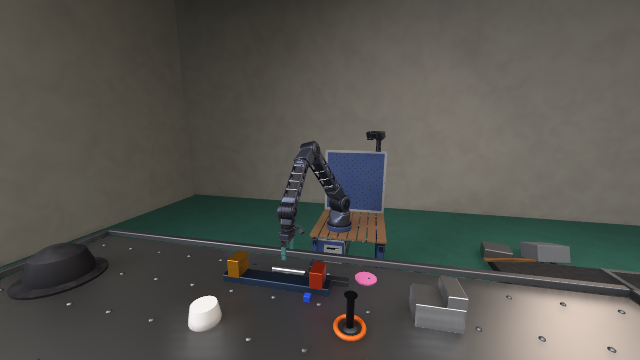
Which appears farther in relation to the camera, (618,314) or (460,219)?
(460,219)

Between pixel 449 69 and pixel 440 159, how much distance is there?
1624 millimetres

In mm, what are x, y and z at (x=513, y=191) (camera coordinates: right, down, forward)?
(3613, 215, 4627)

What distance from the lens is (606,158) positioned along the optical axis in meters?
4.23

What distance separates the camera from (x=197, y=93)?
219.40 inches

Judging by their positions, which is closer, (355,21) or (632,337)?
(632,337)

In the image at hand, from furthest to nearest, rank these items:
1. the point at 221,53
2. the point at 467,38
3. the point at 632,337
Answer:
the point at 221,53, the point at 467,38, the point at 632,337

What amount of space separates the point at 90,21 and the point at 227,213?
11.758 feet

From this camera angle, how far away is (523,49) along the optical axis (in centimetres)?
417.1

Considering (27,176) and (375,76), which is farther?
(375,76)

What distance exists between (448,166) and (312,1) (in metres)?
4.08

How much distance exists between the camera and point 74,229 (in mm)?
3618

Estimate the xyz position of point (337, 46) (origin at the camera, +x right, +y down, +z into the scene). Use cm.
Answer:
(33.7, -256.9, 476.9)

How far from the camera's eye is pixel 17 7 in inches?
115.60

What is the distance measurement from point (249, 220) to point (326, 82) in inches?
120.10

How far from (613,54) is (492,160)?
2.29m

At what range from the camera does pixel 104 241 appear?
1.67 metres

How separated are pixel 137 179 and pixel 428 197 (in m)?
5.55

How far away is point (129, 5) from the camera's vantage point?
424.6 centimetres

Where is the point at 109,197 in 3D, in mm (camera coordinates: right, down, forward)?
(-3465, 288, 4080)

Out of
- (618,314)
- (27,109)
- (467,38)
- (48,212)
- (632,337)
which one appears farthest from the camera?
(467,38)

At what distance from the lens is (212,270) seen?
133.8cm

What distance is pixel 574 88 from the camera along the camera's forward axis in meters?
4.13
